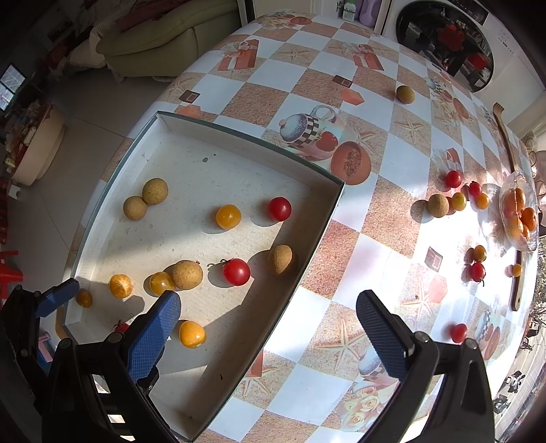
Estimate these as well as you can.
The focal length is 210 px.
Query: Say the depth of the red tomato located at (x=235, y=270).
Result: 15.9 cm
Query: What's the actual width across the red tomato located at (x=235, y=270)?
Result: 2.1 cm
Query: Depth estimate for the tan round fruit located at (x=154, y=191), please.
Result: 17.2 cm
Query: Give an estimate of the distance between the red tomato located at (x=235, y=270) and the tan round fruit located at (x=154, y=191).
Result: 10.6 cm
